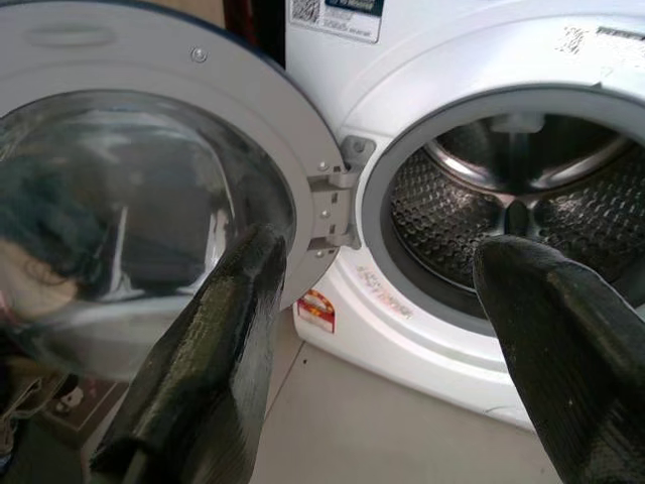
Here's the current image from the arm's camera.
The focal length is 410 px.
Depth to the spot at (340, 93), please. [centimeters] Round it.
about 40 cm
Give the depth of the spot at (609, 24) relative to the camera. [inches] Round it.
about 12 in
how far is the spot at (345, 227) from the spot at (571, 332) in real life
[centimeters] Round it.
about 43 cm
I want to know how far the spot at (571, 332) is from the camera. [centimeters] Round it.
about 6 cm
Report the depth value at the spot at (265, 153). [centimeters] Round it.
about 40 cm
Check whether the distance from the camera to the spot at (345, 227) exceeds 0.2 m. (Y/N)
Y
